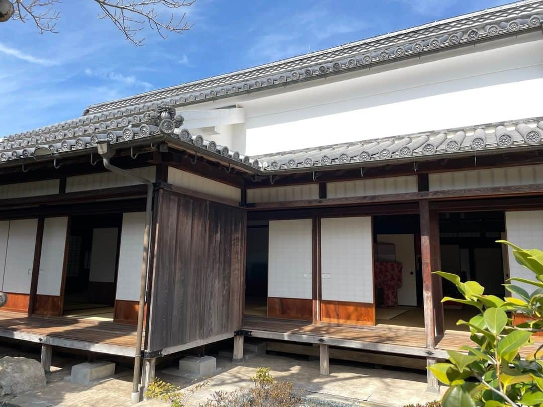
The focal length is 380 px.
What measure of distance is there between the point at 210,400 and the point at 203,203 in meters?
3.08

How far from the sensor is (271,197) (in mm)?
7301

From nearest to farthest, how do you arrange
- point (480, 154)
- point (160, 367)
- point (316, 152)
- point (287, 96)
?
1. point (480, 154)
2. point (160, 367)
3. point (316, 152)
4. point (287, 96)

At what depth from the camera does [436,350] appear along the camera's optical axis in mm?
5273

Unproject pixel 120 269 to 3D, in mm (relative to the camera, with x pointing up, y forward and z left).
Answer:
(-1137, 6512, 2609)

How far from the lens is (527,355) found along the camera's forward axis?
1.66m

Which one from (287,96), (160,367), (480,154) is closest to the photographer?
(480,154)

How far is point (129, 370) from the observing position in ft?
20.1

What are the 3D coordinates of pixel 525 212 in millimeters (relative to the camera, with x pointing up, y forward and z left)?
(-141, 5695, -3844)

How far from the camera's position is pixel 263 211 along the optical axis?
7.68 meters

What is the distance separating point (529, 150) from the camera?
15.4ft

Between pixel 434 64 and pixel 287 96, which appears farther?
pixel 287 96

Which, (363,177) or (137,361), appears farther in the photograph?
(363,177)

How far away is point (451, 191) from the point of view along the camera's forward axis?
560cm

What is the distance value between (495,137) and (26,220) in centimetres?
875

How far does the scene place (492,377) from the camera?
1.38 meters

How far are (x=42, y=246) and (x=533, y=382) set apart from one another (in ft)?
27.7

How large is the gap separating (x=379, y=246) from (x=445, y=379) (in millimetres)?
9724

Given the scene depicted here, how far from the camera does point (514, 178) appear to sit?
5332mm

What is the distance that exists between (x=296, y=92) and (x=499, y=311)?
7.86 metres

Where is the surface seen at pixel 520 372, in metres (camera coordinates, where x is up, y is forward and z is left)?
(-0.63, 1.40, -0.93)

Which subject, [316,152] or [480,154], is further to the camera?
[316,152]

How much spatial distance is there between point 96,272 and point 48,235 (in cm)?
316
